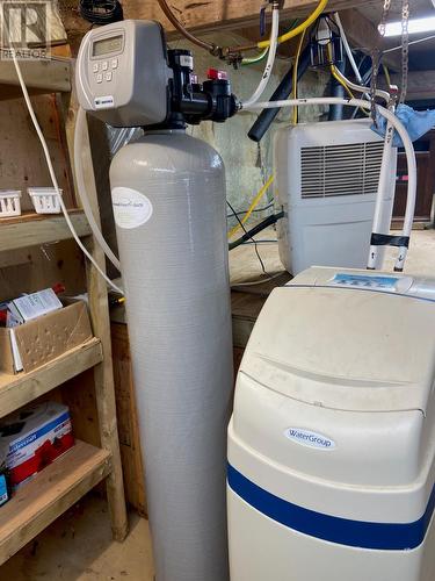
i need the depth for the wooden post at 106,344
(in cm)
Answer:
151
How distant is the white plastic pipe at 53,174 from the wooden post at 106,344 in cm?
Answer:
44
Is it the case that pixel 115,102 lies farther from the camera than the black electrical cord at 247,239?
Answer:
no
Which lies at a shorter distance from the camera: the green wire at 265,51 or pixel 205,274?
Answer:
pixel 205,274
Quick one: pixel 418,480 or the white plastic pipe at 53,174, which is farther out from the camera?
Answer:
white plastic pipe at 53,174
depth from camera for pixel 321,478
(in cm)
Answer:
99
